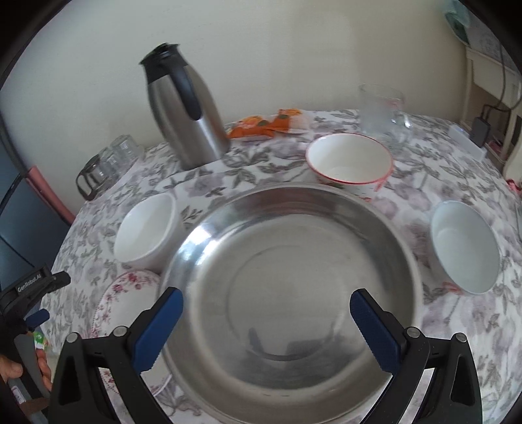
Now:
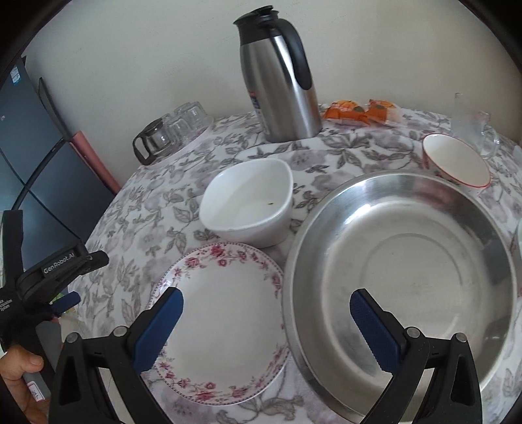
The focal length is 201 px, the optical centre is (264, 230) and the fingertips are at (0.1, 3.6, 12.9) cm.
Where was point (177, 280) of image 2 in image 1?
[110, 304]
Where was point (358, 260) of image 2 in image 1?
[226, 277]
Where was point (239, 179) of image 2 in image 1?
[146, 213]
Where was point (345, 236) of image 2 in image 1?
[216, 256]
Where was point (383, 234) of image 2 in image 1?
[253, 249]
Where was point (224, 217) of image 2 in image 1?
[139, 247]
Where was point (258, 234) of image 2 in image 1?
[151, 262]
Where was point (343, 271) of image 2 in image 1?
[212, 289]
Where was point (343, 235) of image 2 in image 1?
[214, 255]
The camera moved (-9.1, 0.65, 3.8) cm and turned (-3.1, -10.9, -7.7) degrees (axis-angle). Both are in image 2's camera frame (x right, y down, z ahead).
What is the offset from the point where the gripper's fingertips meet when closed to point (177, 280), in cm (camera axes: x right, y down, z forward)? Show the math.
Same point in image 1: (110, 304)
Lens distortion: too large to triangulate
Depth ~ 23.4 cm
Right of the camera ~ -11.1 cm
Down from the camera ~ 6.4 cm
From the fingertips = (right, down, depth) - fingertips = (-11.1, 6.4, 23.4) - (0.1, 3.6, 12.9) = (-11.2, 2.8, 10.5) cm
If I closed now, would that point be between the fingertips? no
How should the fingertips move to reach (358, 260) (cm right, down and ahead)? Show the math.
Same point in image 1: (226, 277)
Lens distortion: too large to triangulate
Depth ~ 16.8 cm
Right of the camera ~ 8.5 cm
Down from the camera ~ 2.8 cm
From the fingertips = (right, down, depth) - fingertips = (8.5, 2.8, 16.8) - (0.1, 3.6, 12.9) = (8.4, -0.8, 3.9) cm
If I closed now, would that point be between the fingertips? no
